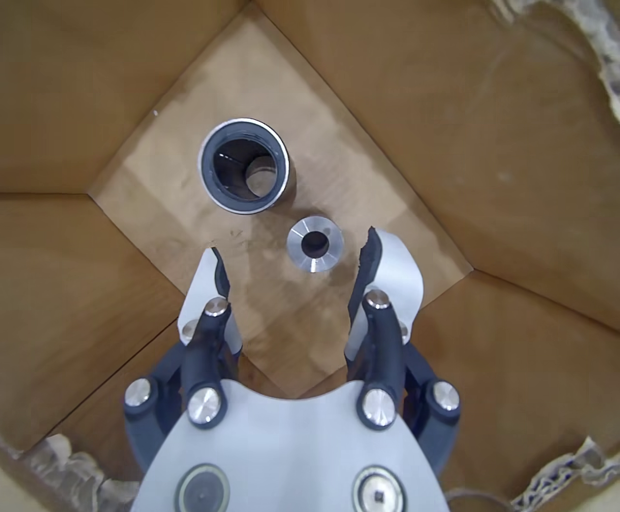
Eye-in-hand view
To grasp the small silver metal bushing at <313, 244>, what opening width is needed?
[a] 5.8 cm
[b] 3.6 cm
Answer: [b] 3.6 cm
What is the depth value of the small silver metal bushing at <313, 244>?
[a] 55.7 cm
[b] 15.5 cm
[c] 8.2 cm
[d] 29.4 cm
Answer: [b] 15.5 cm
